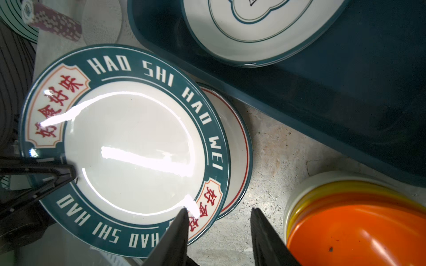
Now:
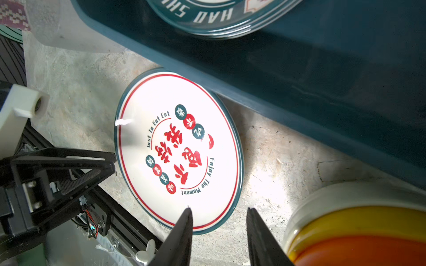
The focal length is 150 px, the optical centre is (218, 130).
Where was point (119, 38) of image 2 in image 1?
[172, 59]
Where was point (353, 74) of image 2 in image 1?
[330, 100]
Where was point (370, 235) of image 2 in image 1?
[341, 192]
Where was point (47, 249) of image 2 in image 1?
[18, 259]
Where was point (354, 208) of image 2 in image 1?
[333, 182]
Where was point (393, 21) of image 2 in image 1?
[354, 69]
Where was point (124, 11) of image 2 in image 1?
[163, 35]
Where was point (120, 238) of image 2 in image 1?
hidden
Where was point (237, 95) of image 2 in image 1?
[262, 107]
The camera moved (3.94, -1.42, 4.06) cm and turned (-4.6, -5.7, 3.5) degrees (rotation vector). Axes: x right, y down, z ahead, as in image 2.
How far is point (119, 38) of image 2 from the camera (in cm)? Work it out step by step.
Match in image 1: (172, 59)
Lens distortion: small, but non-square pixels can throw off triangulation
Depth ≈ 11.7 cm
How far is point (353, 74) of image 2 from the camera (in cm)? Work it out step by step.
Match in image 1: (330, 100)
Lens distortion: small
Corrected for the turn = (330, 100) rotated by (4.6, 5.7, -3.5) degrees = (355, 76)
Disparity in x = 355 - 353 = 2 px, too small to triangulate
Depth ≈ 11.7 cm
